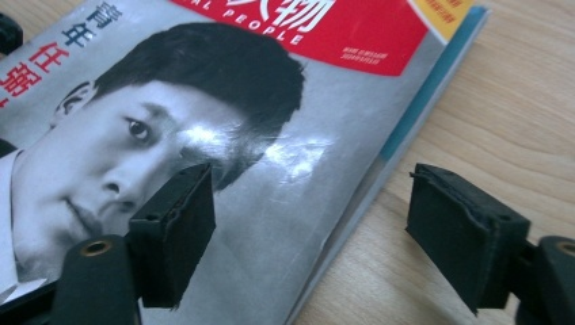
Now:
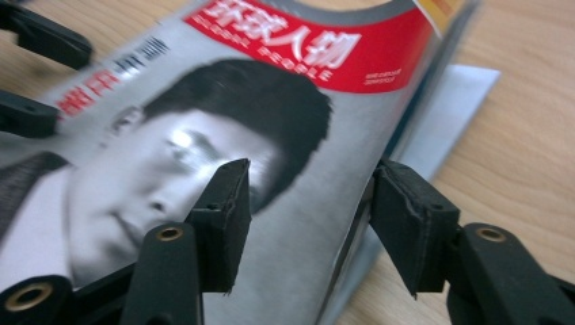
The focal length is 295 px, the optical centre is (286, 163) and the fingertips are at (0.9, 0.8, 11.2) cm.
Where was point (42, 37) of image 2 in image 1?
out of view
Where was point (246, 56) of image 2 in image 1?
[206, 18]
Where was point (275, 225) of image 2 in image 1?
[243, 200]
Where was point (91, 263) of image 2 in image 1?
[38, 253]
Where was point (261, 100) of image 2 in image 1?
[225, 67]
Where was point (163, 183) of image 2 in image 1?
[118, 161]
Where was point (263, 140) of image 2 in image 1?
[229, 108]
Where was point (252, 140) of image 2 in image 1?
[217, 109]
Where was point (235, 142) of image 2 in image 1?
[197, 113]
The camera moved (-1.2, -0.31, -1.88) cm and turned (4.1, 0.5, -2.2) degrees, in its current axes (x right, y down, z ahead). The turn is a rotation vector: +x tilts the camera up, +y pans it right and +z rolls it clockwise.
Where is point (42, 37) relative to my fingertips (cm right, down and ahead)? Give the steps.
Match in image 1: out of view, so can't triangulate
Depth ≈ 17.5 cm
Right of the camera ≈ -14.6 cm
Down from the camera ≈ -7.6 cm
From the fingertips = (right, down, depth) − fingertips = (-14.6, -7.6, 17.5) − (0.9, 0.8, 11.2) = (-15.5, -8.4, 6.3) cm
Between the fingers? no
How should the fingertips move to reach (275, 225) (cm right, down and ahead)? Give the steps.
Match in image 1: (243, 200)
Lens distortion: small
Without the rotation = (243, 200) rotated by (-4.1, -0.5, 2.2) degrees = (238, 220)
Parallax in x = 238 − 275 = -37 px
Pixels from centre = 238 − 286 = -48 px
Depth = (focal length × move right − pixels from centre × move ahead) / parallax = (295 × (-1.2) − (-48) × (-1.88)) / (-37) = (-354 − 90.24) / (-37) = -444.24 / (-37) = 12.0 cm
Right of the camera = (x − centre x) × depth / focal length = (275 − 286) × 12.0 / 295 = -0.4 cm
Down from the camera = (y − centre y) × depth / focal length = (225 − 163) × 12.0 / 295 = 2.5 cm
From the fingertips = (right, down, depth) − fingertips = (-0.4, 2.5, 12.0) − (0.9, 0.8, 11.2) = (-1.3, 1.7, 0.8) cm
Between the fingers? no
